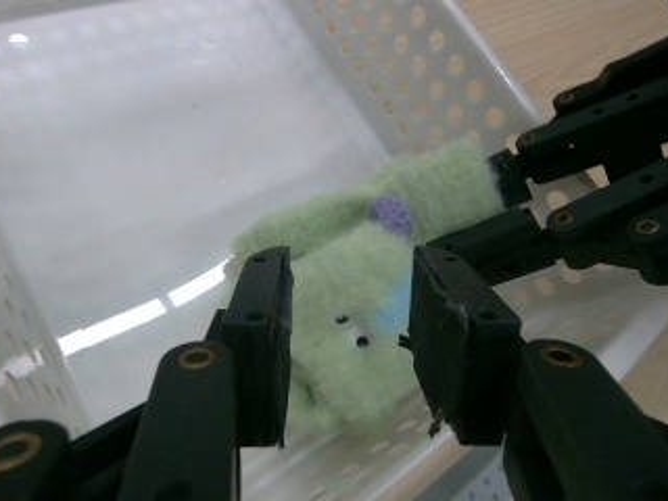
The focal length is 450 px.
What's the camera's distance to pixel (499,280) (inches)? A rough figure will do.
About 6 in.
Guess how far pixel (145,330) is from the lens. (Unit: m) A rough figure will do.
About 0.19 m.
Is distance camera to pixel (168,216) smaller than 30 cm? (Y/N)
Y.
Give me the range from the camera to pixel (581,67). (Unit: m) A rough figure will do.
About 0.36 m.
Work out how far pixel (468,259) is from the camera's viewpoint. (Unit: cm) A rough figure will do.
About 16 cm.
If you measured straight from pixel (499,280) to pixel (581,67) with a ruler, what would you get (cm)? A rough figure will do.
About 29 cm.
